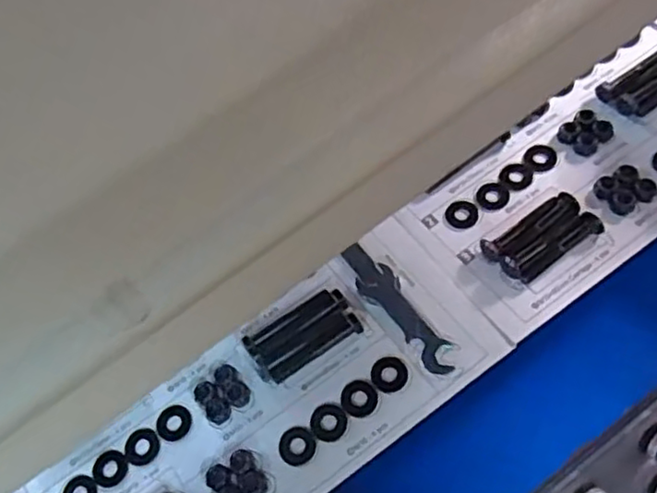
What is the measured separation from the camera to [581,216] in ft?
1.556

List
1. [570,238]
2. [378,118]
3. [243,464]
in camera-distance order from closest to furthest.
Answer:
[378,118]
[243,464]
[570,238]

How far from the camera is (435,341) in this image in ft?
1.491

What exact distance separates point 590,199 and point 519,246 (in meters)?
0.068

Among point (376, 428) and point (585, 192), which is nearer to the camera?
point (376, 428)

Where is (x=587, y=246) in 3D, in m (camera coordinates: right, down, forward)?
(0.181, 0.000, 0.476)

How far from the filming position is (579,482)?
493 millimetres

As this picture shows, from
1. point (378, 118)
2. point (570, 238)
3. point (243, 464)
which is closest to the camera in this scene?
point (378, 118)

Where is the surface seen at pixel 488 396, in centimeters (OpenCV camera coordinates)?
(11.2, 10.5, 47.5)

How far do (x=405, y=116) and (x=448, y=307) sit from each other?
349 mm

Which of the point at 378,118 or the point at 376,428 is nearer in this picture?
the point at 378,118

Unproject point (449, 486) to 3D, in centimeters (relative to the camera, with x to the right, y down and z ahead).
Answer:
(8.4, 16.6, 47.0)

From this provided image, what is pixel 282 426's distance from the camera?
1.453 feet

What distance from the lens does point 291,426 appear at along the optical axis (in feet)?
1.447

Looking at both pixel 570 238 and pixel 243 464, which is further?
pixel 570 238

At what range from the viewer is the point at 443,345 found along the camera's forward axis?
1.482 ft

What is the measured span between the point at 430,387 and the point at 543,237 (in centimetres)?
13.3

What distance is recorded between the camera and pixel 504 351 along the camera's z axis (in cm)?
44.6

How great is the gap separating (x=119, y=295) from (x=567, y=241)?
16.07 inches

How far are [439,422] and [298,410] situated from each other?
0.323 ft

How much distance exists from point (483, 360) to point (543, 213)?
0.382 feet

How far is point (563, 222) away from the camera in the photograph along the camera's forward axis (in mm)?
476

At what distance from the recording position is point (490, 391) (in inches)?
18.68
